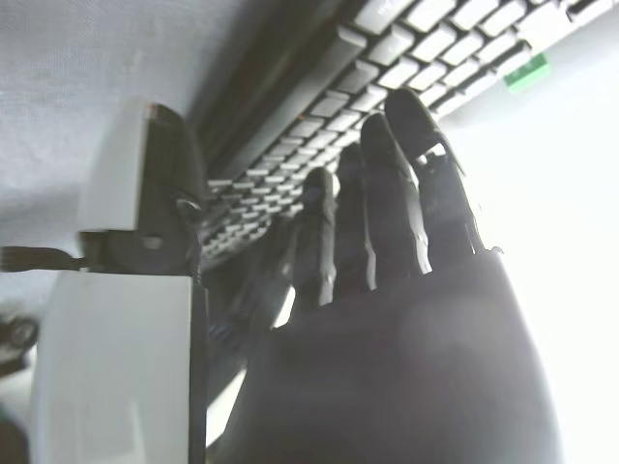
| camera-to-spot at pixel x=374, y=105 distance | 16.2 cm. |
